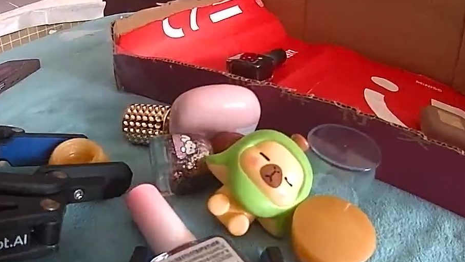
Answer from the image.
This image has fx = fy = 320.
Should the operator aim the camera further right or left to push the orange disc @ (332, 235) out of the frame sooner? Answer: left
Is the orange disc more or less of a hazard to an arm working on the right side of the view than to one on the left? Answer: more
